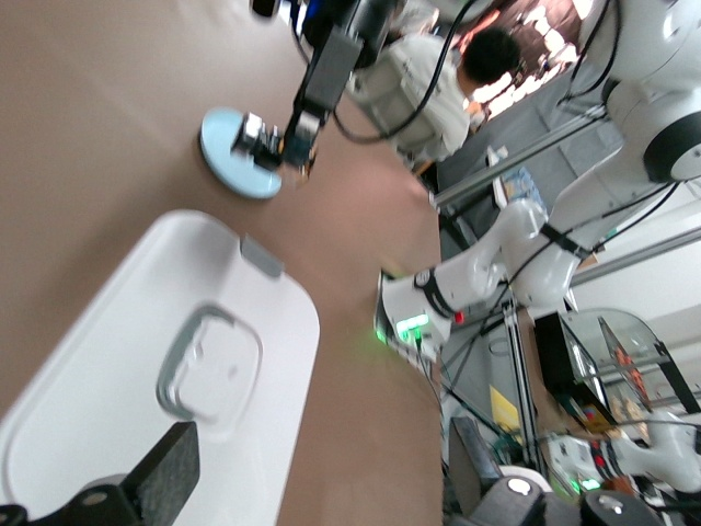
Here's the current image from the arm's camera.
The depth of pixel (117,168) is 61.1 centimeters.
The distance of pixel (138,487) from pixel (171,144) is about 70.0 centimeters.
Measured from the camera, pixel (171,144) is 71.0 centimeters away.
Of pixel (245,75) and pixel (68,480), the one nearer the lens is pixel (68,480).
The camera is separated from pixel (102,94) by 64.3 centimeters.
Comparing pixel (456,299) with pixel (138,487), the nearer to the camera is pixel (138,487).
